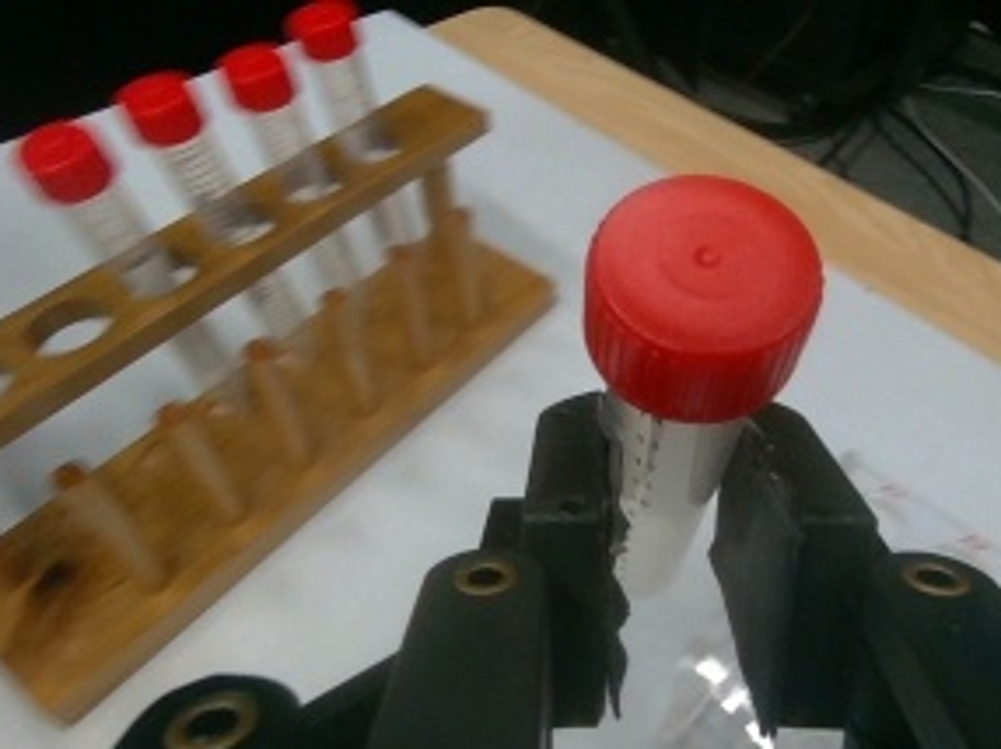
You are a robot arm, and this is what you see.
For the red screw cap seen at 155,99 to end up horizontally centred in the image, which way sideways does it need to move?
right
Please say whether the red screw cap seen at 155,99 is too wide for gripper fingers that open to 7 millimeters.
yes
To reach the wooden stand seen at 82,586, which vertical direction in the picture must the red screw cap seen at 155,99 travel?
down
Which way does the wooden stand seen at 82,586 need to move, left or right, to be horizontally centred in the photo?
right
